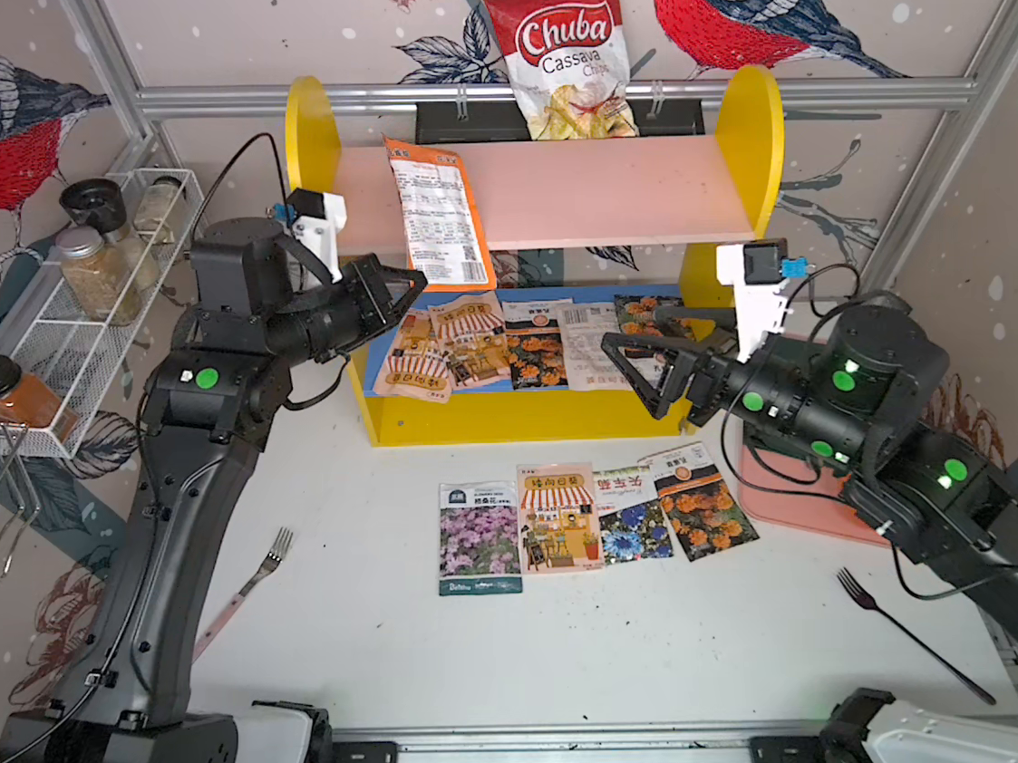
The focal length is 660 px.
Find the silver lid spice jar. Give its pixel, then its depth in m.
(95, 277), 0.728 m
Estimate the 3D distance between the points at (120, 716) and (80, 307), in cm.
53.6
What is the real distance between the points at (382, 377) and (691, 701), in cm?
58.4
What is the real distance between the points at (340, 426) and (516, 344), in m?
0.321
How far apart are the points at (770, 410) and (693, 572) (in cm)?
48.1
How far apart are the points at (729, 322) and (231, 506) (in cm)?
42.7
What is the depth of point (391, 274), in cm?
62.8
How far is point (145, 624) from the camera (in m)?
0.399
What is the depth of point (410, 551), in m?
0.928
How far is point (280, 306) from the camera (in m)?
0.516
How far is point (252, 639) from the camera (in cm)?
85.3
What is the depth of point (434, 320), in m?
1.006
